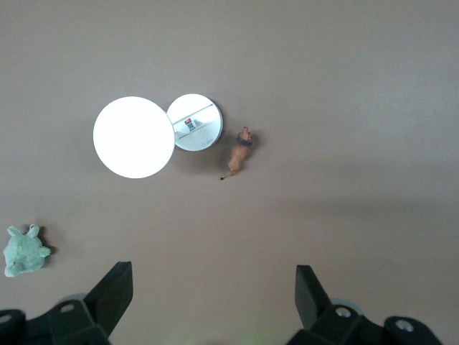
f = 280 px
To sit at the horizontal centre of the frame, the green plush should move right.
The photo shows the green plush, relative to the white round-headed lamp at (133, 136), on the left.
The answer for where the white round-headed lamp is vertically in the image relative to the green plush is up.
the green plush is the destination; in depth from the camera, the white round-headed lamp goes farther
